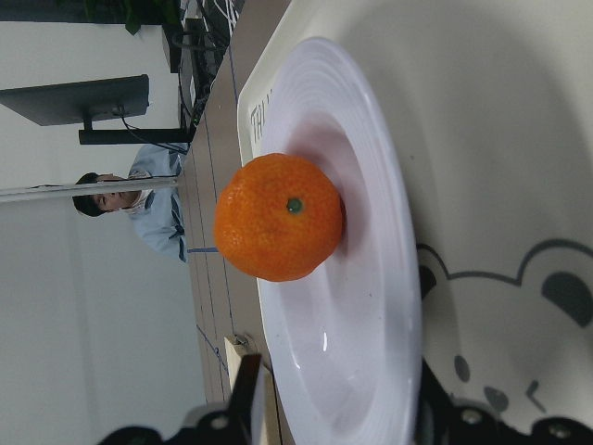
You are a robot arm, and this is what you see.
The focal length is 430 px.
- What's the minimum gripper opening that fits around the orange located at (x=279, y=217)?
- 0.066 meters
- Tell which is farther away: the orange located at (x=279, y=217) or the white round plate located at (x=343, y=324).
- the white round plate
